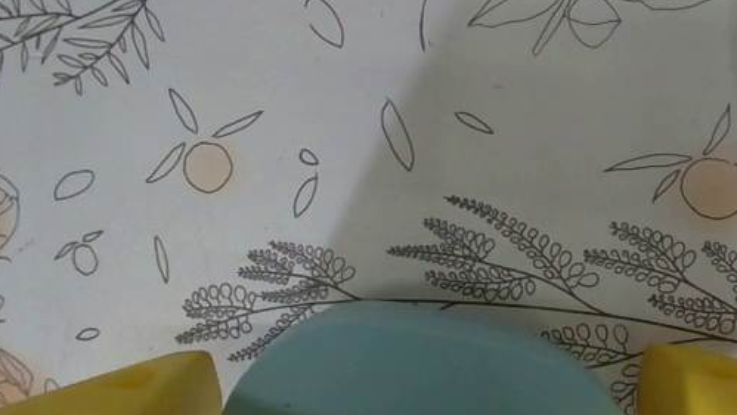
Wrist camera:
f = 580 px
**The charging case located at (421,389) is how far from the camera in centimetres?**
That's 7.5cm.

